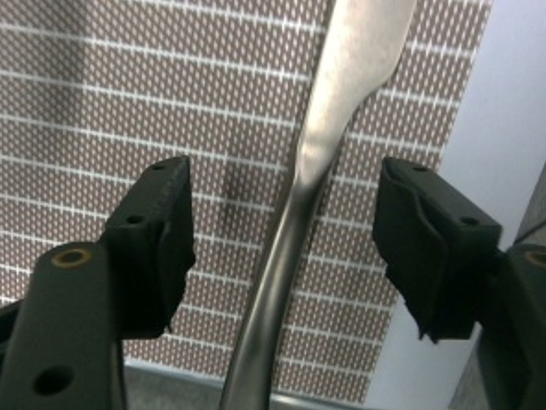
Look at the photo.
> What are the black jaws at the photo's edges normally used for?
They are used to grasp and hold objects.
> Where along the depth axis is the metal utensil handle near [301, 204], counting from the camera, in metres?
The camera is separated from the metal utensil handle near [301, 204] by 0.118 metres.
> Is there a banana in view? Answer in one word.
No
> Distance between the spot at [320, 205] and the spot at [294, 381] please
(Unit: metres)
The real-world distance between the spot at [320, 205] and the spot at [294, 381] is approximately 0.067 metres.
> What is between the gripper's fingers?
A metal utensil.
